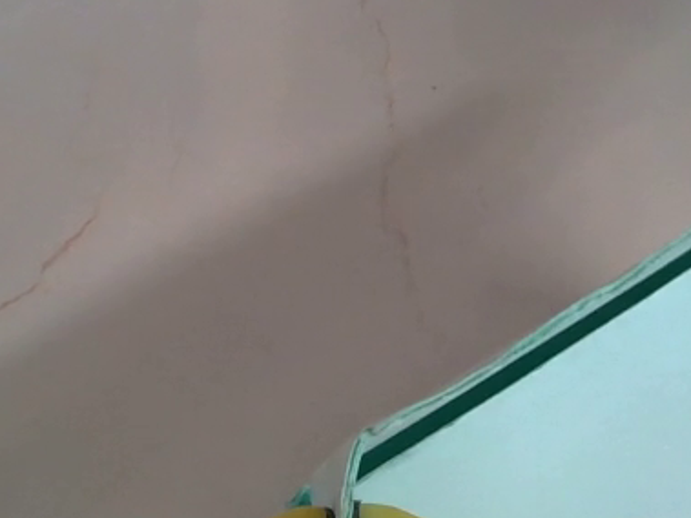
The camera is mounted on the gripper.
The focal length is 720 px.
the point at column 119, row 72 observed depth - 27.6 cm
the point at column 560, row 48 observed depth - 32.1 cm
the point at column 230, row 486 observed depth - 20.6 cm
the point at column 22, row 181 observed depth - 24.6 cm
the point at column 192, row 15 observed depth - 29.6 cm
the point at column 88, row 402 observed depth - 21.2 cm
